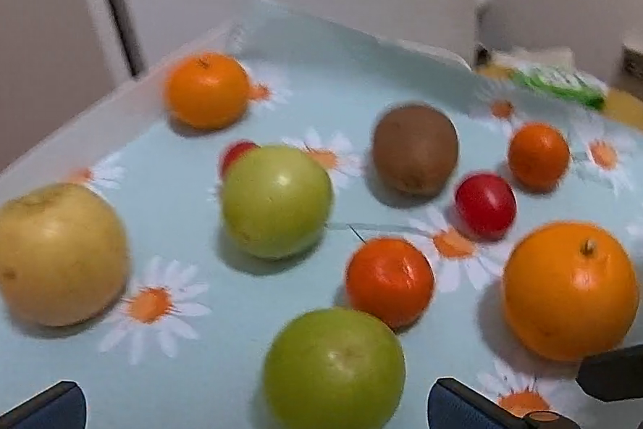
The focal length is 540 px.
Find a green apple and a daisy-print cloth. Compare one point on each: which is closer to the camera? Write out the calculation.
Green apple: pixel (334, 376), depth ≈ 17.5 cm
Daisy-print cloth: pixel (134, 398), depth ≈ 23.3 cm
Compare the depths: 17.5 < 23.3
Closer: green apple
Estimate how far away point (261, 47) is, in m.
0.399
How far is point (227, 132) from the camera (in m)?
0.368
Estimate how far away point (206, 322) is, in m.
0.257
